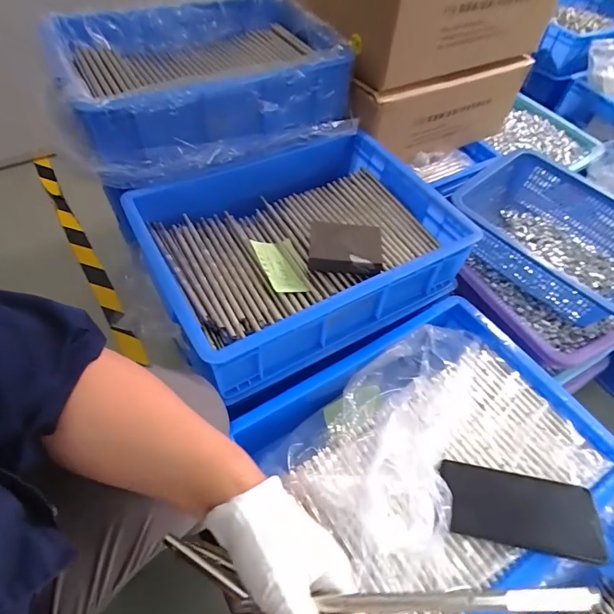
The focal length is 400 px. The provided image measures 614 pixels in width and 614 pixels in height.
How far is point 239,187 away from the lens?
59.3cm

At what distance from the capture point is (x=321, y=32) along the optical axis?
2.051 feet

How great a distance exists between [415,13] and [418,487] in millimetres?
607

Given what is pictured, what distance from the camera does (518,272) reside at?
2.110ft

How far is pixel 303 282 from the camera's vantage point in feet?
1.725

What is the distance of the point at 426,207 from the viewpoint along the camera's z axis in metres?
0.600

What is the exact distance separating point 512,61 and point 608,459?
67.5 centimetres

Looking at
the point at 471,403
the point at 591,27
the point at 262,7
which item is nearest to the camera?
the point at 471,403

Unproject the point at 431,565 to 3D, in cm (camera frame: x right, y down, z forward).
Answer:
(12.5, 25.9, 40.2)

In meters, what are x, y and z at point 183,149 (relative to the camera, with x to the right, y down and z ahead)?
(-0.167, -0.214, 0.543)

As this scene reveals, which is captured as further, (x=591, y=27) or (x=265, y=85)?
(x=591, y=27)

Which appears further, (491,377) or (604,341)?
(604,341)

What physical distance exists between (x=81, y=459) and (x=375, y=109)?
0.600 m

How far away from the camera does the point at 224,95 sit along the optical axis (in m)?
0.522

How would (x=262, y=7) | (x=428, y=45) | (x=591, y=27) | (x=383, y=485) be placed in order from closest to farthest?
(x=383, y=485) → (x=428, y=45) → (x=262, y=7) → (x=591, y=27)

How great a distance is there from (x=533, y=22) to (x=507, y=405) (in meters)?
0.657

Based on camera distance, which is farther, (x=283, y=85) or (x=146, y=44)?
(x=146, y=44)

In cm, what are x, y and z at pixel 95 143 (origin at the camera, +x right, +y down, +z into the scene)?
(-26.8, -20.8, 51.1)

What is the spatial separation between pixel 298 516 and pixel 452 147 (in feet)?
2.622

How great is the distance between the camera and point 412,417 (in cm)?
46.8

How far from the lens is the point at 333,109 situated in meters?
0.656

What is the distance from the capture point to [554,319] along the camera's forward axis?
0.647 metres

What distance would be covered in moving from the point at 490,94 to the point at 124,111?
2.159 feet
